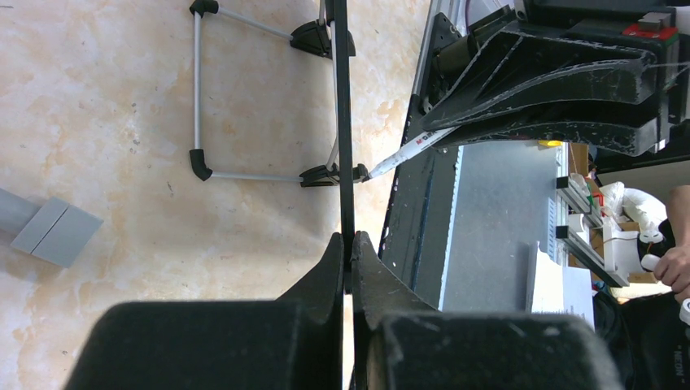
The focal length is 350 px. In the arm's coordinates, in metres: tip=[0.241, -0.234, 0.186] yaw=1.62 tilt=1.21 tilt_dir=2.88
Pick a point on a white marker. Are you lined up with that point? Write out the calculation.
White marker: pixel (427, 138)
Where the gripper would land if it went straight down: (214, 258)
Error right in the image ≈ 0.085 m
Error up in the image ≈ 0.076 m
Image right, in the arm's axes = (cos(yaw), sin(yaw)) = (cos(1.62), sin(1.62)) = (-0.049, 0.999)
Image up, in the arm's axes = (-sin(yaw), cos(yaw)) = (-0.999, -0.049)
Move = error right * image right + error up * image up = 0.085 * (-0.049, 0.999) + 0.076 * (-0.999, -0.049) = (-0.080, 0.081) m
Goal = tip + move = (0.241, -0.234) + (-0.080, 0.081) = (0.161, -0.153) m
Length of the move = sqrt((-0.080)^2 + 0.081^2) = 0.114 m
Lined up (within 0.02 m)? 0.114 >= 0.02, so no
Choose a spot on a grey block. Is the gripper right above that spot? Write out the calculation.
Grey block: pixel (65, 240)
Where the gripper would land if it went straight down: (214, 258)
Error right in the image ≈ -0.096 m
Error up in the image ≈ 0.005 m
Image right, in the arm's axes = (cos(yaw), sin(yaw)) = (cos(1.62), sin(1.62)) = (-0.049, 0.999)
Image up, in the arm's axes = (-sin(yaw), cos(yaw)) = (-0.999, -0.049)
Move = error right * image right + error up * image up = -0.096 * (-0.049, 0.999) + 0.005 * (-0.999, -0.049) = (0.000, -0.096) m
Goal = tip + move = (0.241, -0.234) + (0.000, -0.096) = (0.241, -0.330) m
Length of the move = sqrt(0.000^2 + (-0.096)^2) = 0.096 m
Lined up (within 0.02 m)? 0.096 >= 0.02, so no
